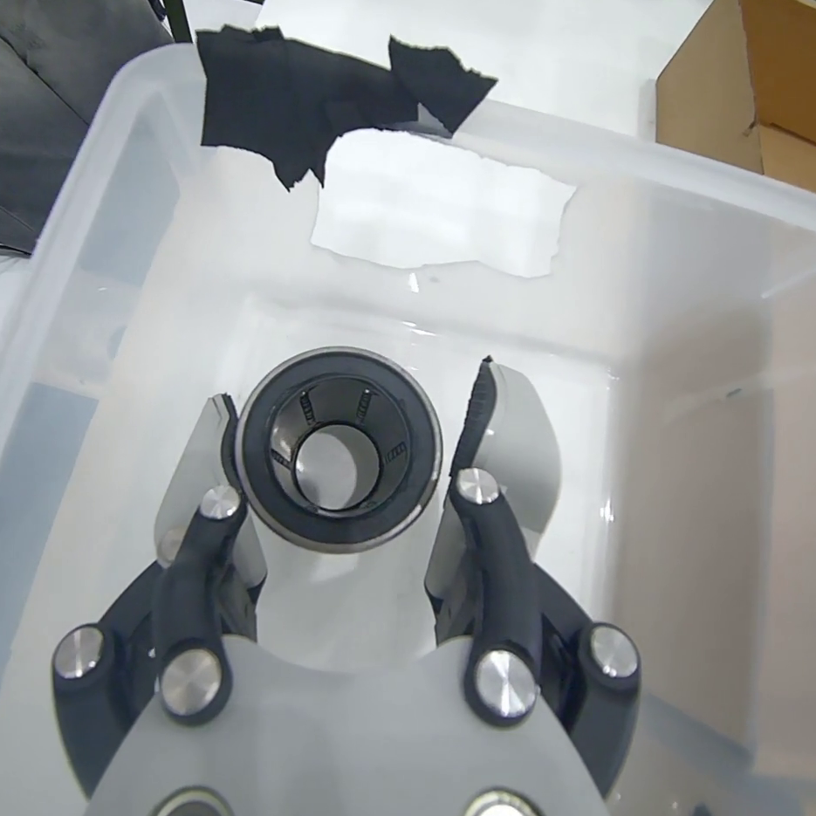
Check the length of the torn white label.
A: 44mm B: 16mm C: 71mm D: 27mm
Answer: C
